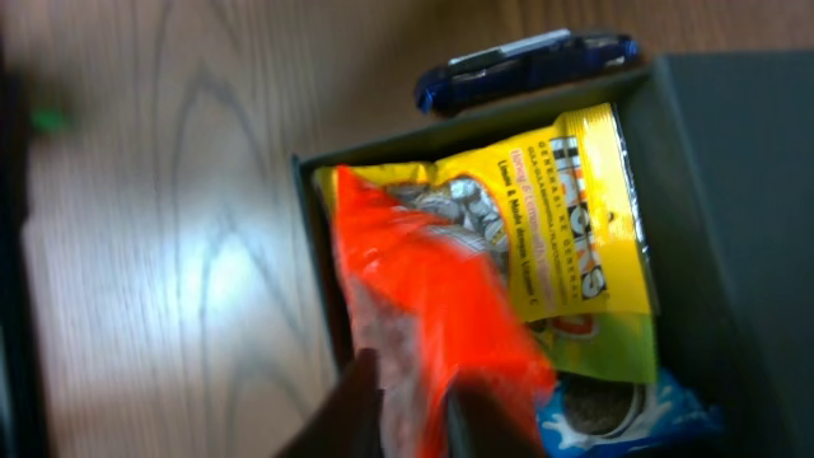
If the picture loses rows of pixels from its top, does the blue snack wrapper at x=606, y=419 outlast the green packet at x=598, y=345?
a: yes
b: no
a
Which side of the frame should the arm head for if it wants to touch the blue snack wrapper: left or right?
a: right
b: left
a
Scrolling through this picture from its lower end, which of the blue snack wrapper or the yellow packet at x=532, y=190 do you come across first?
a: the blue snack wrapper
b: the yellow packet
a
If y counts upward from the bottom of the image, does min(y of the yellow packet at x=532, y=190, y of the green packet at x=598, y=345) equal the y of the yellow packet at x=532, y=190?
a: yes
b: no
b
